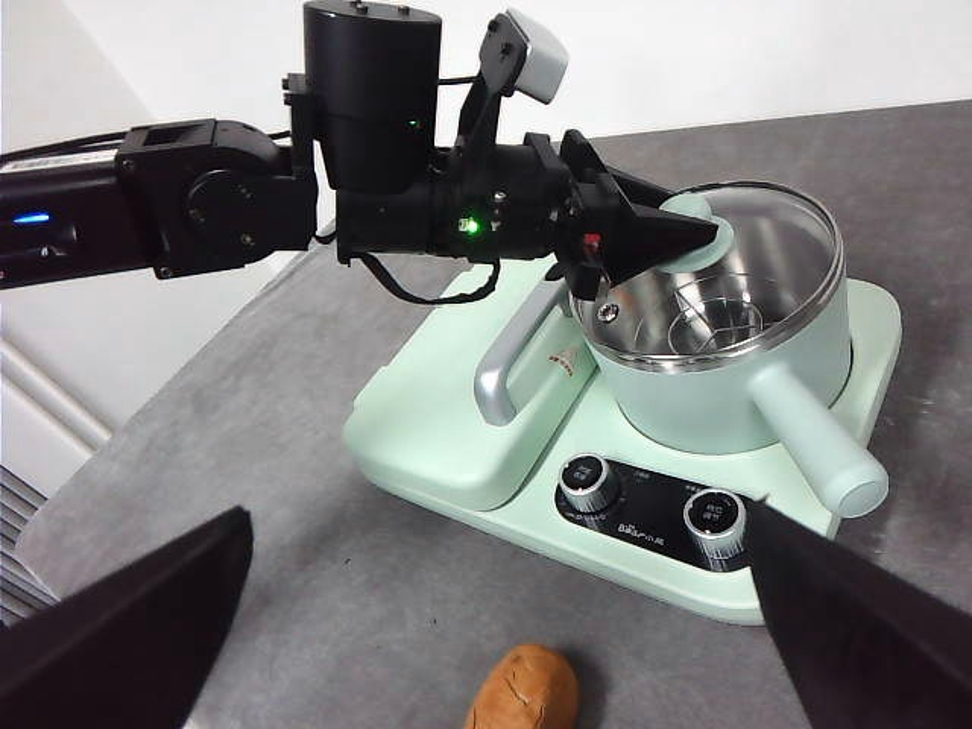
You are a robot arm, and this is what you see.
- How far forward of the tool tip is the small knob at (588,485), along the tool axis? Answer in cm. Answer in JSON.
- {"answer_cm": 26.3}
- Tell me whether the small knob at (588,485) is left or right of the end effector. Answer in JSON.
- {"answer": "right"}
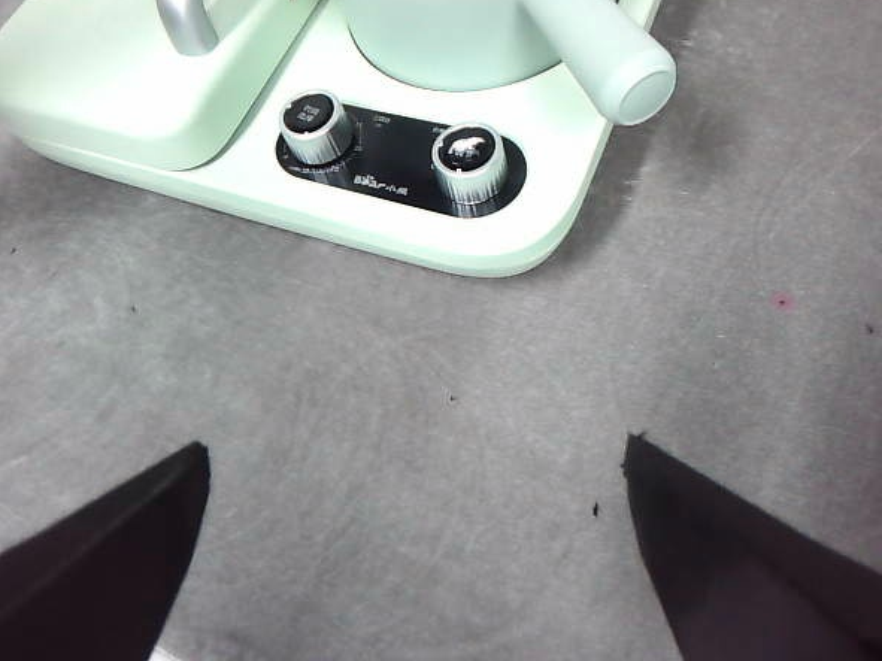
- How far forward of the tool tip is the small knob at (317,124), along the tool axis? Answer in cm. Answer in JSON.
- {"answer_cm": 23.7}
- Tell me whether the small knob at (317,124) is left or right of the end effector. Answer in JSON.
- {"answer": "left"}
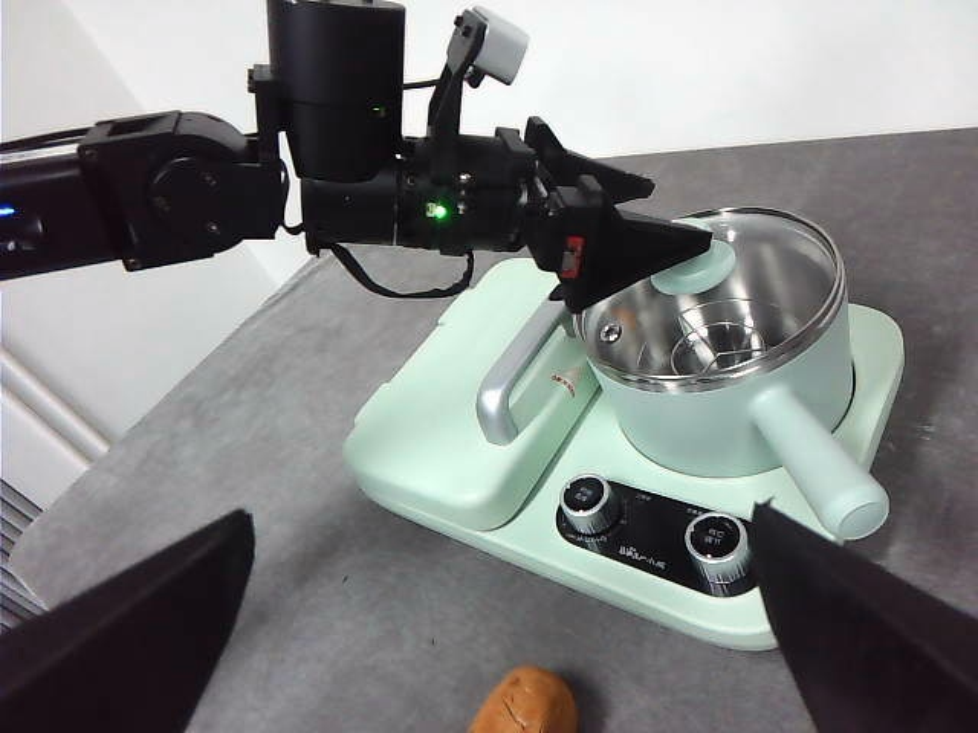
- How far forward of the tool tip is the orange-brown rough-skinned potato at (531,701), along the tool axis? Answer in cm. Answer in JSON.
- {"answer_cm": 18.3}
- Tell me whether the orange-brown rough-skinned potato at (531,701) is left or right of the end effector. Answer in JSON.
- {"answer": "right"}
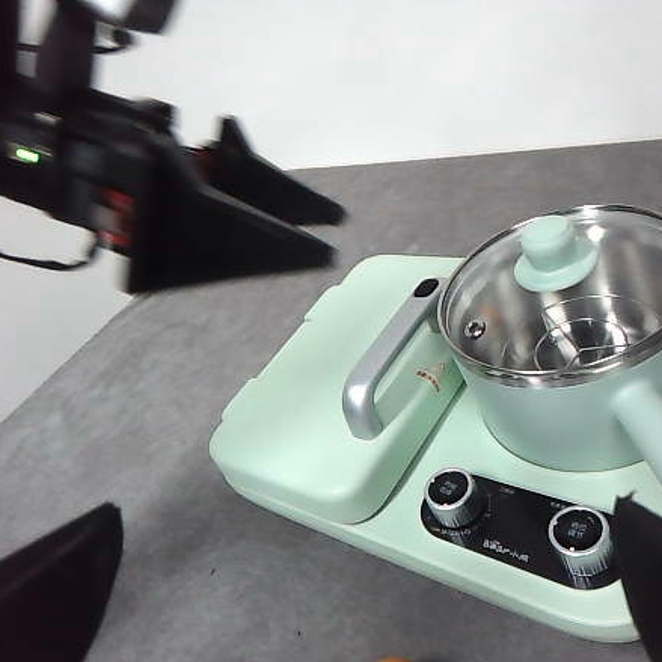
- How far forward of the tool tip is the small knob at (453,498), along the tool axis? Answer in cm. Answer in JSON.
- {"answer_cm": 26.3}
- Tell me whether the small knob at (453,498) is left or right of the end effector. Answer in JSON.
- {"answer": "right"}
